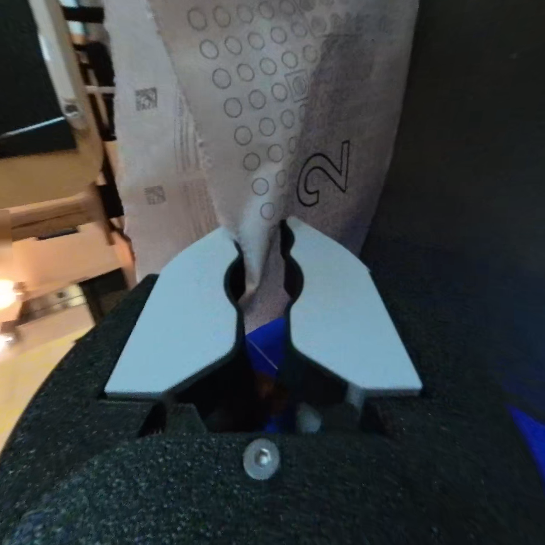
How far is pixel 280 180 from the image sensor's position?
106mm

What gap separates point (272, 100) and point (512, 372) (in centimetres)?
20.4

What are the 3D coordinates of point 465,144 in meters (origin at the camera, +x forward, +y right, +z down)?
(0.164, 0.103, -0.070)

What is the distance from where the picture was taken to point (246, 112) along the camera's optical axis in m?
0.10

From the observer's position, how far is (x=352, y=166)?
0.523 ft

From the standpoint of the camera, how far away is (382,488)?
0.165 ft

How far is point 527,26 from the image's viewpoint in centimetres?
12.7

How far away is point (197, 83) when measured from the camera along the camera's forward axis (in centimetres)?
8.4

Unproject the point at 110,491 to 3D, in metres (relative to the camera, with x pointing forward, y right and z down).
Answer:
(0.049, -0.024, 0.032)

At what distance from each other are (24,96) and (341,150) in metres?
0.29

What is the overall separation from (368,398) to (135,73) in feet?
0.39

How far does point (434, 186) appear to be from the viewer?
0.613 ft

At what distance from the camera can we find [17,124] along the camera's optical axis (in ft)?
0.84

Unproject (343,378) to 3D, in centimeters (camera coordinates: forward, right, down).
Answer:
(6.8, 1.5, 2.1)

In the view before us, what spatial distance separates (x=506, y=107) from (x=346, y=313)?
142mm

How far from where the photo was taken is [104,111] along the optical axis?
1213mm

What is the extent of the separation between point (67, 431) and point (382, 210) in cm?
21.6
